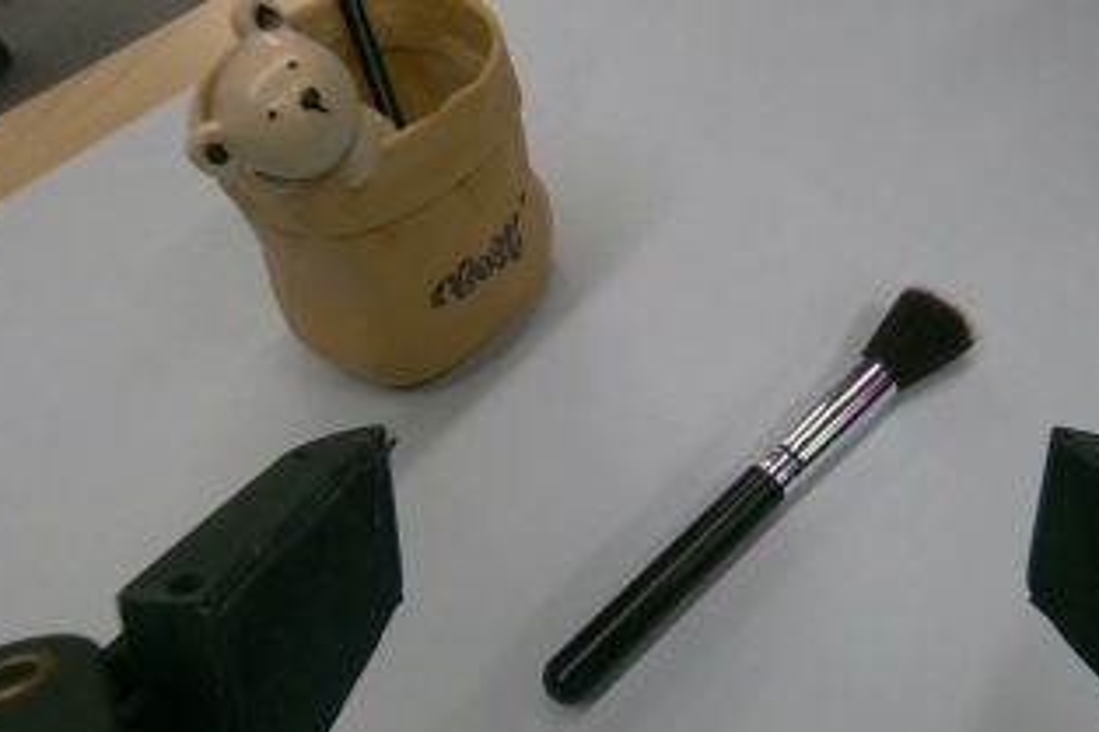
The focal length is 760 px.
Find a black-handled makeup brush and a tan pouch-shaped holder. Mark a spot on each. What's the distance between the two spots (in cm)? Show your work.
Black-handled makeup brush: at (925, 337), depth ≈ 20.5 cm
Tan pouch-shaped holder: at (407, 253), depth ≈ 18.6 cm
Gap across the image ≈ 13.6 cm
Depth gap = 20.5 - 18.6 = 1.9 cm
Straight-line distance = sqrt(gap across the image^2 + depth gap^2) = sqrt(13.6^2 + 1.9^2) = 13.7 cm
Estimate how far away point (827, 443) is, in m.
0.198
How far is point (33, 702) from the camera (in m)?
0.056
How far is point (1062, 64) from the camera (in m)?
0.283
